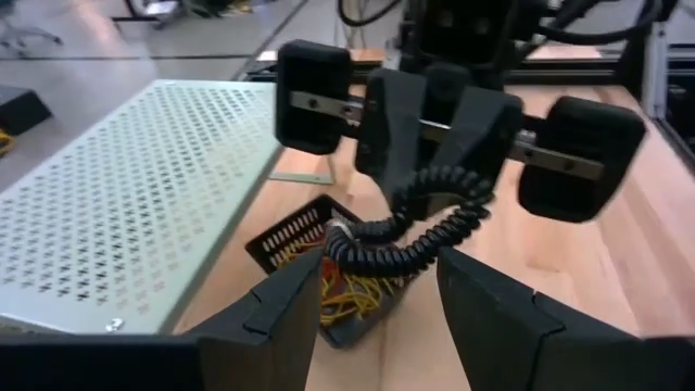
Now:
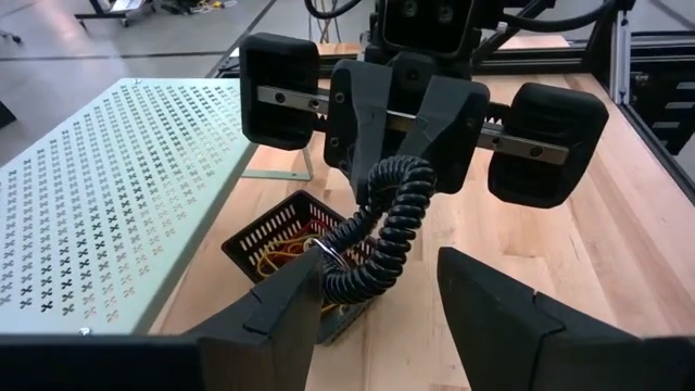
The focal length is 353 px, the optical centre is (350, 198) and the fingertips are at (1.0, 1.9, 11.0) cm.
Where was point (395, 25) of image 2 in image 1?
[431, 35]
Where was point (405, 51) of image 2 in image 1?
[440, 61]
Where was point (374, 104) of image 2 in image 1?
[407, 113]
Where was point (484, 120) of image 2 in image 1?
[517, 132]
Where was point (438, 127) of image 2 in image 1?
[470, 138]
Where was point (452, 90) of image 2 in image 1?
[485, 101]
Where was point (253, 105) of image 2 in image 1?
[286, 110]
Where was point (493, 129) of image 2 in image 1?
[526, 142]
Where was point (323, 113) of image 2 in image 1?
[354, 120]
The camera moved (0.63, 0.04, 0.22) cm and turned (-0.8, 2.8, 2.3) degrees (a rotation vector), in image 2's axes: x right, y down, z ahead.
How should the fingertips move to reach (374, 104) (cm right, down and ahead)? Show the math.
Match in image 1: (407, 113)
Lens distortion: small, but there's too little parallax to triangulate reliably
Depth by eye ~ 16.4 cm
Right of the camera = (x - centre x) * depth / focal length = (374 - 350) * 16.4 / 353 = 1.1 cm
Down from the camera = (y - centre y) * depth / focal length = (104 - 198) * 16.4 / 353 = -4.4 cm
From the fingertips = (right, down, depth) - fingertips = (1.1, -4.4, 16.4) - (1.0, 1.9, 11.0) = (0.1, -6.3, 5.4) cm
Between the fingers? no
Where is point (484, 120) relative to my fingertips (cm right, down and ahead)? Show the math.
Match in image 1: (517, 132)
Lens distortion: small
With the camera's turn undone = (517, 132) rotated by (0.8, -2.8, -2.3) degrees = (494, 122)
Disparity in x = 494 - 484 = 10 px
Pixels from centre = 494 - 350 = 144 px
Depth = (focal length * move right - pixels from centre * move ahead) / disparity = (353 * 0.63 - 144 * 0.22) / 10 = (222.39 - 31.68) / 10 = 190.71 / 10 = 19.1 cm
Right of the camera = (x - centre x) * depth / focal length = (484 - 350) * 19.1 / 353 = 7.3 cm
Down from the camera = (y - centre y) * depth / focal length = (120 - 198) * 19.1 / 353 = -4.2 cm
From the fingertips = (right, down, depth) - fingertips = (7.3, -4.2, 19.1) - (1.0, 1.9, 11.0) = (6.3, -6.1, 8.1) cm
Between the fingers? no
